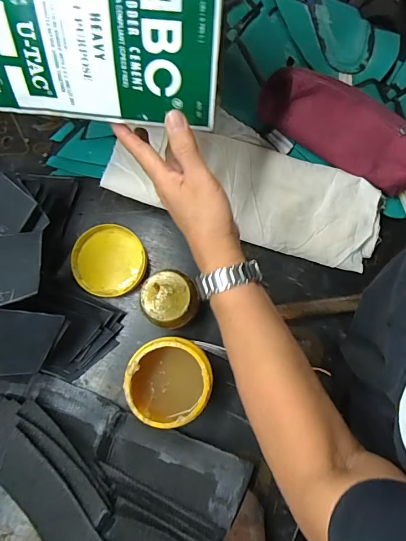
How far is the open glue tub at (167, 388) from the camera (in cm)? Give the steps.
Edges: (167, 336), (167, 429)
True span ~ 10.7 cm
Span in pixels = 429 - 336 = 93 px
Focal length ~ 380 px
Distance = focal length * true span / span in pixels = 380 * 10.7 / 93 = 43.7 cm
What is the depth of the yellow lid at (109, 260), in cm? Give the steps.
Edges: (70, 260), (147, 260)
True span ~ 10.3 cm
Span in pixels = 147 - 70 = 77 px
Distance = focal length * true span / span in pixels = 380 * 10.3 / 77 = 50.8 cm
